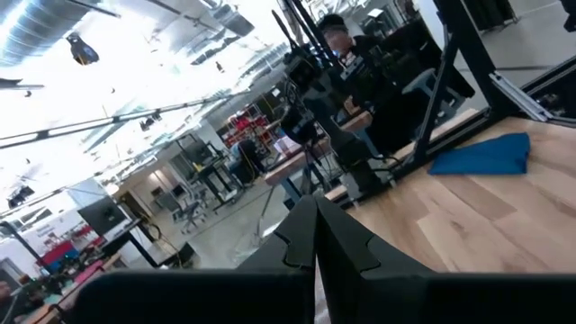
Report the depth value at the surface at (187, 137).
5.53m.

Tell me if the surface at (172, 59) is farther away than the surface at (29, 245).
Yes.

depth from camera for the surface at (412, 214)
0.60m.

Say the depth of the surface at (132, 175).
5.20m.

